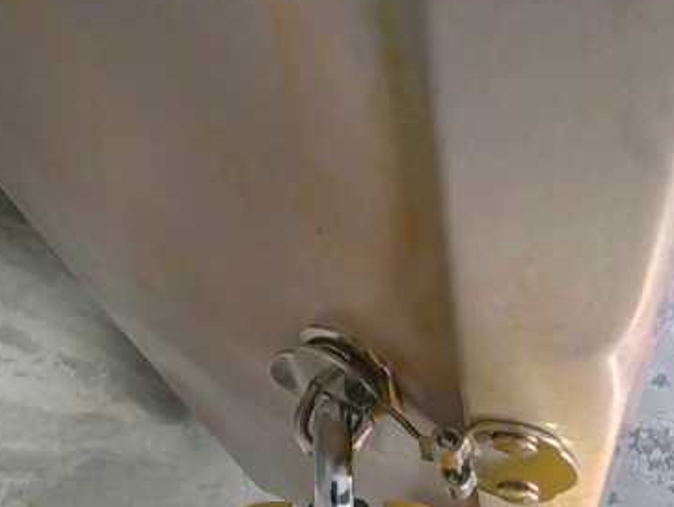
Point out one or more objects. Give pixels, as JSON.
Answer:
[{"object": "close box", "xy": [280, 105]}]

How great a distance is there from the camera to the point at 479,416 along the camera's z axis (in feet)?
0.276

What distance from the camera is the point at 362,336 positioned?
0.280 ft

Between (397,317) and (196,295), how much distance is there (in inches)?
1.44

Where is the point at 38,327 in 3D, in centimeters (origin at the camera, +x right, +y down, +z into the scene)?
(-5.9, 1.5, 14.2)

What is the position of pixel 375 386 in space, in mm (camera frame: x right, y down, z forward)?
(4, 15, 85)

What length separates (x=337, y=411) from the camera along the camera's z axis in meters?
0.085

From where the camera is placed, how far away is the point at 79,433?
16.2 centimetres

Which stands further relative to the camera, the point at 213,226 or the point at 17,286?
the point at 17,286

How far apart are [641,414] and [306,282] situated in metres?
0.633

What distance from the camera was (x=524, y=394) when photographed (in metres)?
0.078

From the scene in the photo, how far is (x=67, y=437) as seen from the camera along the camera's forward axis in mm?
159

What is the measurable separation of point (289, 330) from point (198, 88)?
0.039m

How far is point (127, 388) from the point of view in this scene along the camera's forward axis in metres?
0.172

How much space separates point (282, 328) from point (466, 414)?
0.087 ft

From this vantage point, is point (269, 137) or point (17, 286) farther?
point (17, 286)

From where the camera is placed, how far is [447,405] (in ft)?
0.284
